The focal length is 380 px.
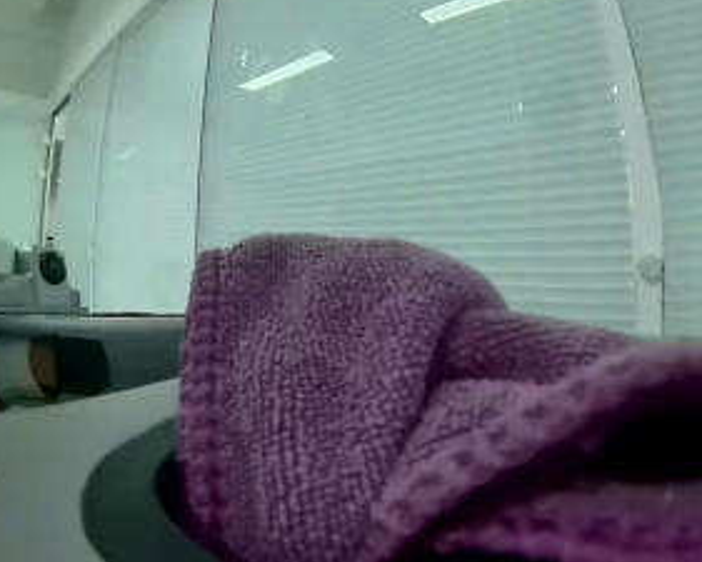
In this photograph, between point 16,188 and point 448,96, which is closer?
point 448,96

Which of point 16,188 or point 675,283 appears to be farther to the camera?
point 16,188

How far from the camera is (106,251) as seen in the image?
1.723 metres

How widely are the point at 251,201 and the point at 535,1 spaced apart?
32.14 inches

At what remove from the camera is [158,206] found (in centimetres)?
132.4

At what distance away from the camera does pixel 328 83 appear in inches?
30.68

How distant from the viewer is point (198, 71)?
1.114m

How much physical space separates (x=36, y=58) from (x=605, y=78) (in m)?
4.688

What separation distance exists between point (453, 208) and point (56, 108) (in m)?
4.026

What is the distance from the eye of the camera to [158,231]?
4.356ft

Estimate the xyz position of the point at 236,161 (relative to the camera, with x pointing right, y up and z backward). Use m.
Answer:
(-0.333, 0.333, -1.007)

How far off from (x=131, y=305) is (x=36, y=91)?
321.5cm

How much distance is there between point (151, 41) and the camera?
138.6 centimetres

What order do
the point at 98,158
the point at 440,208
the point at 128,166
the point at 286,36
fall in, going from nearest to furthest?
the point at 440,208, the point at 286,36, the point at 128,166, the point at 98,158

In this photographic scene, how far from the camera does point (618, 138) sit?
47.1 centimetres

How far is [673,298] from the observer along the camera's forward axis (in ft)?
1.516

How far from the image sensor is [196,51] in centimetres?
112.1

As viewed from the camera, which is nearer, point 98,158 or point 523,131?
point 523,131

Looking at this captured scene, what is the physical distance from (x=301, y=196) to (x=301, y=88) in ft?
0.890

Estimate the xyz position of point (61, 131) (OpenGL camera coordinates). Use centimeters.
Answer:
(-278.0, 126.0, -281.6)

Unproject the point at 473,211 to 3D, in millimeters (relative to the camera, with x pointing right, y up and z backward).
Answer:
(215, 115, -634)

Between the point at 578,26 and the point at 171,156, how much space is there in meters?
1.310

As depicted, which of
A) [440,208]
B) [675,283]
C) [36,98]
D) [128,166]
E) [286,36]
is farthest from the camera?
[36,98]
